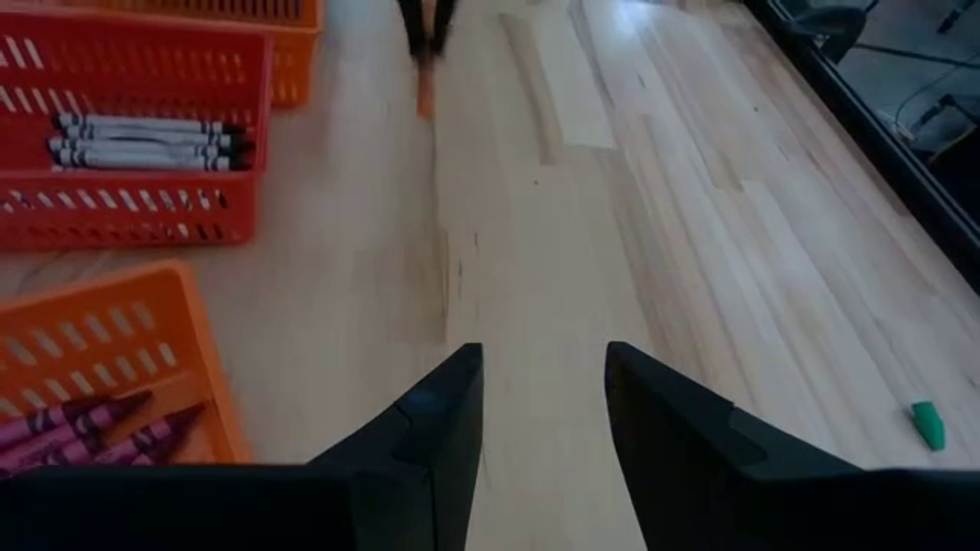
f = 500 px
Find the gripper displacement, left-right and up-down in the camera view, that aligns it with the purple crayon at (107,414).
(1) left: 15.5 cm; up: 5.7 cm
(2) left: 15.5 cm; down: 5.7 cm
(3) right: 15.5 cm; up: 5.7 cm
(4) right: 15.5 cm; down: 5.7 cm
2
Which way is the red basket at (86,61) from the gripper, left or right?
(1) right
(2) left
2
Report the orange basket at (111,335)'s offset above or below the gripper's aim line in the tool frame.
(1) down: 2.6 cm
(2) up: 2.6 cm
1
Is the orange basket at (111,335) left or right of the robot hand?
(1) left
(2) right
1
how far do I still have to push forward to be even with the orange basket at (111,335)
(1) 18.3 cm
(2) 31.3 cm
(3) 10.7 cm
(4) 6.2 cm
4
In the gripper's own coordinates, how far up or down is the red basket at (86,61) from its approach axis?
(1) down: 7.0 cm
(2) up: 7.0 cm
2
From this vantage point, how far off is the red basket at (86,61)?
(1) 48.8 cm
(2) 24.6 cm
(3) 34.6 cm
2
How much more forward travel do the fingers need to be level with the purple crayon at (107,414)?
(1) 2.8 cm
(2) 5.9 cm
2
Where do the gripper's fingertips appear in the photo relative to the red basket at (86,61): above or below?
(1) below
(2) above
1
